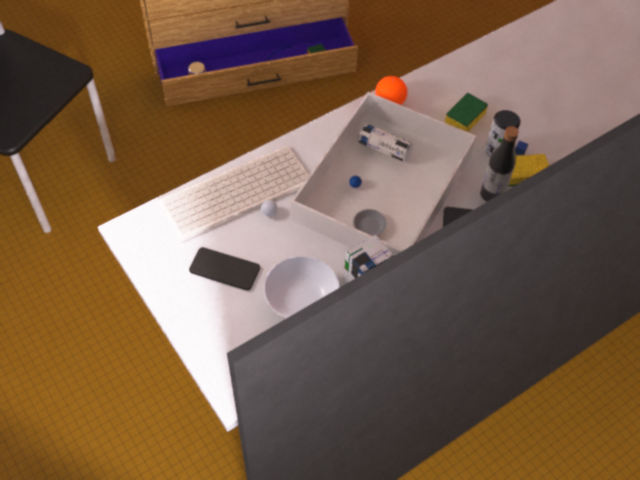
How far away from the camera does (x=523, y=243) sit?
5.345 feet

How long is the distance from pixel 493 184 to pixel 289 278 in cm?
53.6

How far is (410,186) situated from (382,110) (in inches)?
9.10

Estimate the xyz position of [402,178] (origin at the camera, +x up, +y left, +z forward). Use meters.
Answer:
(0.153, -0.205, 2.075)

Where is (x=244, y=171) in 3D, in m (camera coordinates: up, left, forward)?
(0.169, 0.186, 2.060)

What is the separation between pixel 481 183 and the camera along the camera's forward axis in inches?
81.68

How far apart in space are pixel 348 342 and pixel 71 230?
5.989 ft

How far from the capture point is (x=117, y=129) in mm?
3281

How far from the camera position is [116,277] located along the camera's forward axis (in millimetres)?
2903

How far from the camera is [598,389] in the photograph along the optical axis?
2.705m

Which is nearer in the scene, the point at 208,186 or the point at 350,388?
the point at 350,388

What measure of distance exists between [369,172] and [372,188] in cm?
5.0

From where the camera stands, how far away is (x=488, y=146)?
2100 millimetres

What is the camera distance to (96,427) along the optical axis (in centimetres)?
259.9

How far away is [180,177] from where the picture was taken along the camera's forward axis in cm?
315.4

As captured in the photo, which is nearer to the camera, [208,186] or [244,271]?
[244,271]

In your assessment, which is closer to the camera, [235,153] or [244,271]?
[244,271]
